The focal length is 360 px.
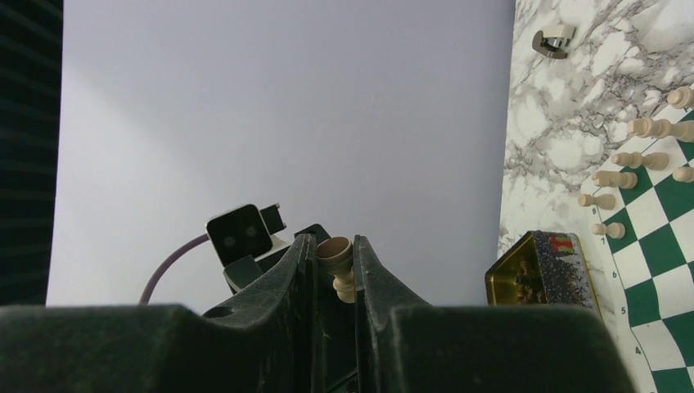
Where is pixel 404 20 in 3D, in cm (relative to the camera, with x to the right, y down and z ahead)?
(11.4, -36.7, 72.7)

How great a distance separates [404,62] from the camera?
726 millimetres

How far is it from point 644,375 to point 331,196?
0.536 metres

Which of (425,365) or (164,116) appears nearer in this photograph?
(425,365)

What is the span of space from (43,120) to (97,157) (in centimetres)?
175.2

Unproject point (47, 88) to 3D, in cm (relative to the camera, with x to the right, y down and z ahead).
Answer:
(-168.8, -61.4, 196.2)

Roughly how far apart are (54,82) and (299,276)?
2610mm

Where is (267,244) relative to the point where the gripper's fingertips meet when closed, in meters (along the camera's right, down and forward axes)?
(-0.060, 0.018, 0.135)

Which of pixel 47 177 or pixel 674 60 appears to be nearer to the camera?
pixel 674 60

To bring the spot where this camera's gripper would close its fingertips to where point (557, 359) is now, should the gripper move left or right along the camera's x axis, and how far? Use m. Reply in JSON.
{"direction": "right", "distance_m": 0.023}

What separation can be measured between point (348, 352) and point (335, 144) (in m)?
0.558

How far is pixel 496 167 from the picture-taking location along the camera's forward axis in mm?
718

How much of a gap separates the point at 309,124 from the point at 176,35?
34.1 centimetres

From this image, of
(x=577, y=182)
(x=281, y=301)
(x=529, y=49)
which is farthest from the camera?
(x=529, y=49)

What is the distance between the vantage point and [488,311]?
0.033 m

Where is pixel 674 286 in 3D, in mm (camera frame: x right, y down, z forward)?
(274, 74, 295)

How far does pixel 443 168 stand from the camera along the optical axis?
28.42 inches

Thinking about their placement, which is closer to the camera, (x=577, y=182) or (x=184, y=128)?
(x=577, y=182)

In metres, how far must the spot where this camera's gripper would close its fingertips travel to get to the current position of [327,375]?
0.090

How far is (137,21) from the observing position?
0.744 meters

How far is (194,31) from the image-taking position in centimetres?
74.0

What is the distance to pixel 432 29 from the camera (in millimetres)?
725

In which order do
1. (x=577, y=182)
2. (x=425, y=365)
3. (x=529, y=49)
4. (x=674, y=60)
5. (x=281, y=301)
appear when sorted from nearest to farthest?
(x=425, y=365)
(x=281, y=301)
(x=674, y=60)
(x=577, y=182)
(x=529, y=49)

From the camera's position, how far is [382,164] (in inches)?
28.57

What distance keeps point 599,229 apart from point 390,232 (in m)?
0.407

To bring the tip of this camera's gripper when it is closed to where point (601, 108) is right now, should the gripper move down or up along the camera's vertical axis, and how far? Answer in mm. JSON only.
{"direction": "up", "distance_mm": 123}

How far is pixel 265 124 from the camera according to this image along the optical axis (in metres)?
0.734
